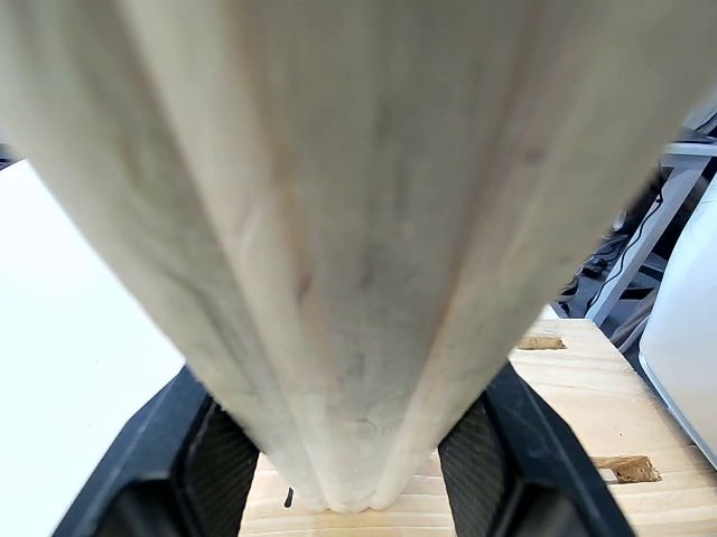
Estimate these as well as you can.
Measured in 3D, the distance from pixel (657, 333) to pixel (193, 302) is 24.1 centimeters.
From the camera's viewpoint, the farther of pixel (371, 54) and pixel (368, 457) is pixel (368, 457).
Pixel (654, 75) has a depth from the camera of 3.5 centimeters.
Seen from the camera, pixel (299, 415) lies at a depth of 6.2 centimeters.
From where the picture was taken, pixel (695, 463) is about 17.2 centimeters away.
